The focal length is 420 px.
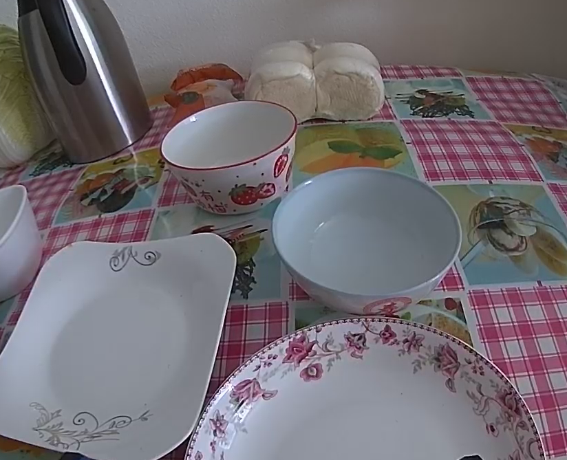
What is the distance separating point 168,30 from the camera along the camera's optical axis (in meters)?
0.578

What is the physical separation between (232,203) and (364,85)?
0.201m

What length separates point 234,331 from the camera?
0.878 ft

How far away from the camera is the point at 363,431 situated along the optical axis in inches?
7.97

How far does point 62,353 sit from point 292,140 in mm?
235

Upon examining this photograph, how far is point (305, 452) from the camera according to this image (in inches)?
7.77

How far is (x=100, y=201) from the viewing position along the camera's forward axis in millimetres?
405

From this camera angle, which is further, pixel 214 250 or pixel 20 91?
pixel 20 91

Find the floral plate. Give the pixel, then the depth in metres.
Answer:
(364,454), 0.193 metres

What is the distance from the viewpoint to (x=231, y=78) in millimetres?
536

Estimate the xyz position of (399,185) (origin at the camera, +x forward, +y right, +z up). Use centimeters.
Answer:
(28.4, 7.9, 3.3)

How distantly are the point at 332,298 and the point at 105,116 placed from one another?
0.385 metres

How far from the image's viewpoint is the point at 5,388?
227 mm

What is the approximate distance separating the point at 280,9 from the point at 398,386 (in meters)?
0.548

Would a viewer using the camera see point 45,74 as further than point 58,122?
No

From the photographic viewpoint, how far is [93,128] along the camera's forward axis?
468 mm

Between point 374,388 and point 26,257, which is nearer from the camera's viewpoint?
point 374,388

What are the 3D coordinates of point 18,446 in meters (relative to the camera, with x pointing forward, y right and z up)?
(0.217, -0.182, -0.136)
